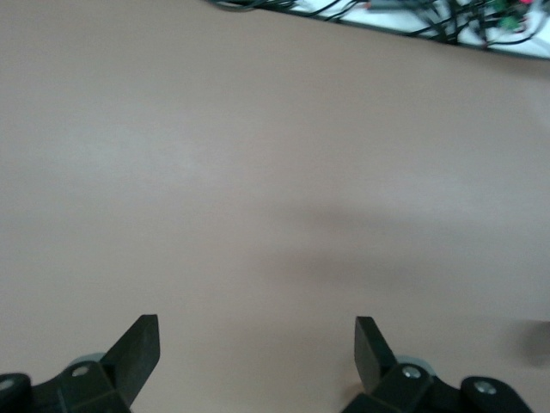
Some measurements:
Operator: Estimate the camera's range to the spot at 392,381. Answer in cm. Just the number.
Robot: 10.3
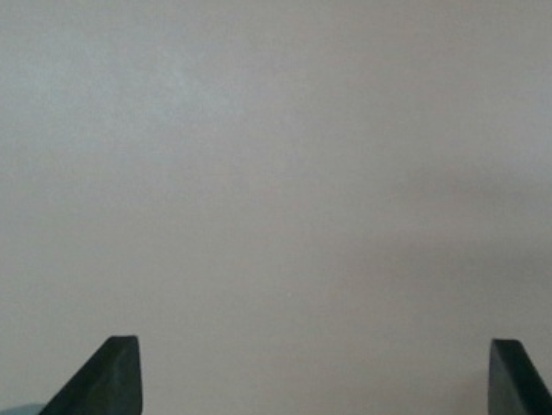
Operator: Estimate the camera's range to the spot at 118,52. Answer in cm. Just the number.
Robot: 61.5
